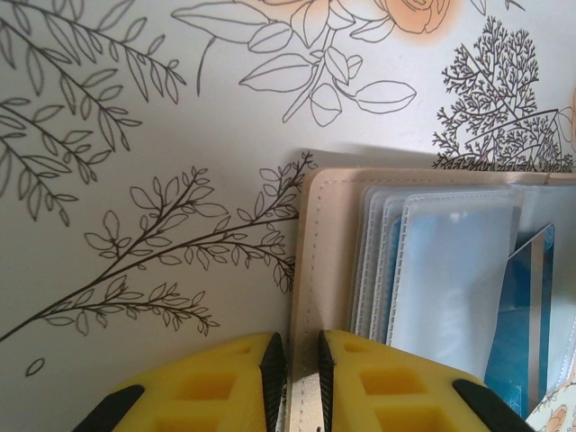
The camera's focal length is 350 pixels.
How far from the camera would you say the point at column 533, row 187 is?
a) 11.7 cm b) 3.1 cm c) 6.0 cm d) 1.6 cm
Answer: a)
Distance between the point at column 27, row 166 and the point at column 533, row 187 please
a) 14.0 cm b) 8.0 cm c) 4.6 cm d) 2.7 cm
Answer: a)
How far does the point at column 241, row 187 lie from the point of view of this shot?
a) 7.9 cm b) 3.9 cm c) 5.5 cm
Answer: a)
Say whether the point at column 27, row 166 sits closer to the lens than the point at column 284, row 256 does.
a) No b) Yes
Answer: b)
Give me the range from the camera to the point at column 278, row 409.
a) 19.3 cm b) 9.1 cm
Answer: b)
